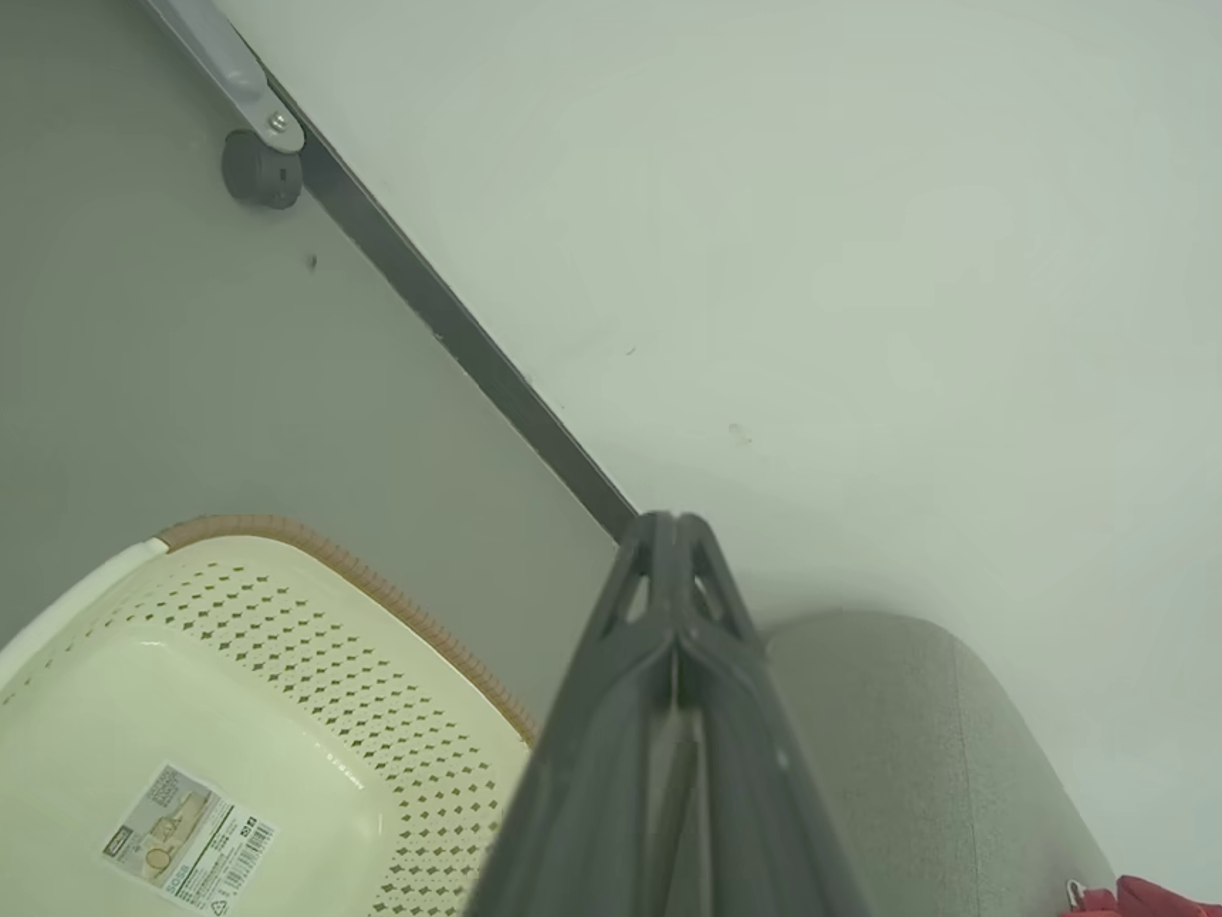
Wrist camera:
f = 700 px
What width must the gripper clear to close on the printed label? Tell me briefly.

Best guess: 3.2 inches.

